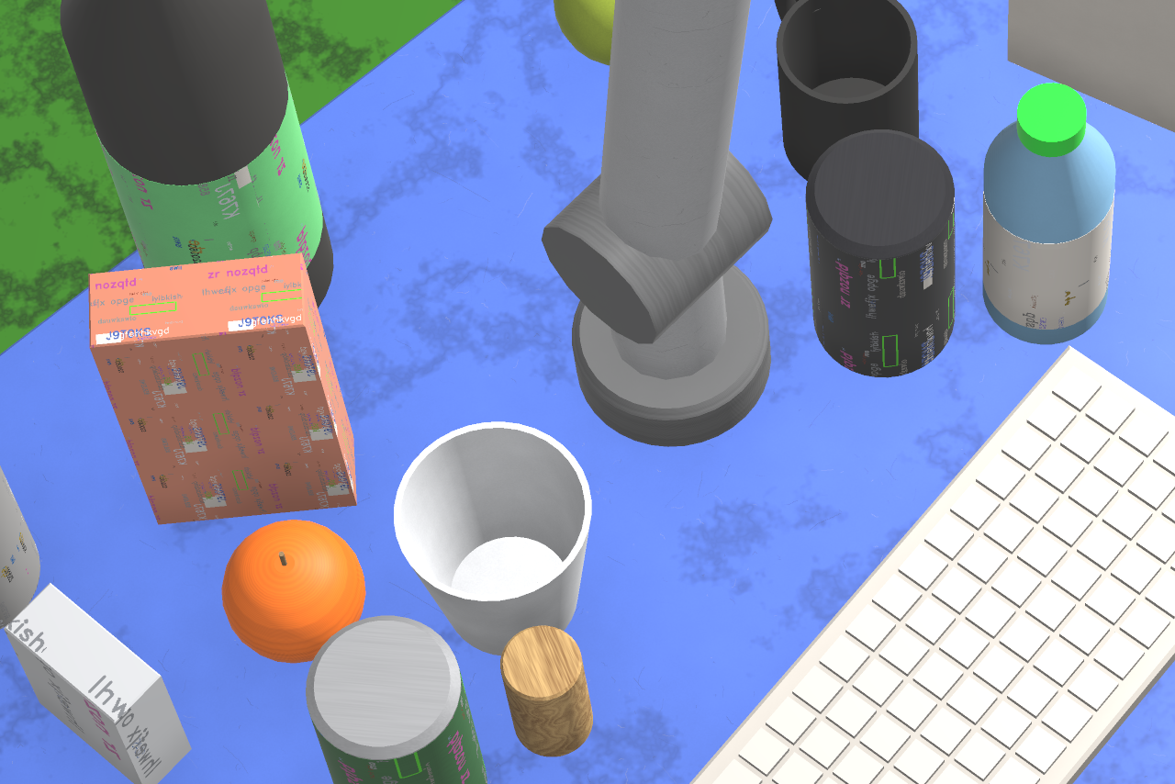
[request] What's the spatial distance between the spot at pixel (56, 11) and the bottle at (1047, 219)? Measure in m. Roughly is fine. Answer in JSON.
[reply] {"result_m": 1.5}
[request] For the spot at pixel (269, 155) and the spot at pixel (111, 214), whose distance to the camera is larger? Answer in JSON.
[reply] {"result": "spot at pixel (111, 214)"}
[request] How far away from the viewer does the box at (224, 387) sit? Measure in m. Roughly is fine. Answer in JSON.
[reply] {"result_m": 1.9}
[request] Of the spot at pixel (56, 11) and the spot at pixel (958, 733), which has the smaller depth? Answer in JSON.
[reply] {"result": "spot at pixel (958, 733)"}
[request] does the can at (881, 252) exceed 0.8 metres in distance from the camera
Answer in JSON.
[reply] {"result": true}
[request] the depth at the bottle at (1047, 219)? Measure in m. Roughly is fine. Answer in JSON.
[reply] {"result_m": 1.9}
